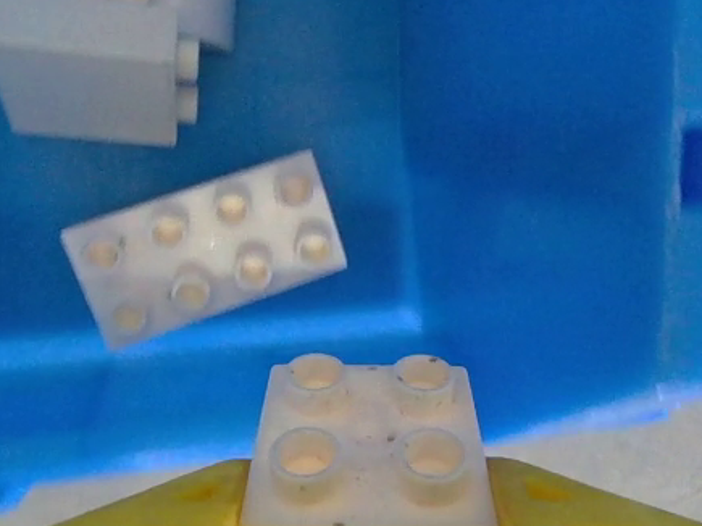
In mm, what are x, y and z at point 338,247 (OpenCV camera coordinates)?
(-3, -4, 163)

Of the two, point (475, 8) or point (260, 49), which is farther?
point (260, 49)

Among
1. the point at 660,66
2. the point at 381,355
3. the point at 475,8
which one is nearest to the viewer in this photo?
the point at 660,66

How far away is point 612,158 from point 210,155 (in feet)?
0.369

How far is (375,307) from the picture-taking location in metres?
0.187

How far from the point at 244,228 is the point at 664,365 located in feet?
0.334

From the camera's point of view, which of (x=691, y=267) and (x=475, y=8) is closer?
(x=691, y=267)

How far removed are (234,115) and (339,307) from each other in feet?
0.202

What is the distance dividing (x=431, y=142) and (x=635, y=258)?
8.5cm

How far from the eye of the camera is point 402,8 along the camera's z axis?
17.5 cm

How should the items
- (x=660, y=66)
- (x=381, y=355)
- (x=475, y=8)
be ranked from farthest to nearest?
(x=381, y=355)
(x=475, y=8)
(x=660, y=66)

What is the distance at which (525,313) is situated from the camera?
0.390ft

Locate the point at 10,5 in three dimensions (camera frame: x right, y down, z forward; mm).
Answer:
(-70, -53, 129)

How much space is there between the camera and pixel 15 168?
162mm

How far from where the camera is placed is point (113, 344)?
15.5 cm

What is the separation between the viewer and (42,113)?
146 mm

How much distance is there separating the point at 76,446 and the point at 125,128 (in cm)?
7.3

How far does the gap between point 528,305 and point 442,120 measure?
2.27 inches

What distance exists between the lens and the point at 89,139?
0.164 meters

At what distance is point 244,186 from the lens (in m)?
0.155

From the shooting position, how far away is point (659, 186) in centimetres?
8.1

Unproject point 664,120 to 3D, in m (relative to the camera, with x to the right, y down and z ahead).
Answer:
(0.040, -0.018, 0.079)
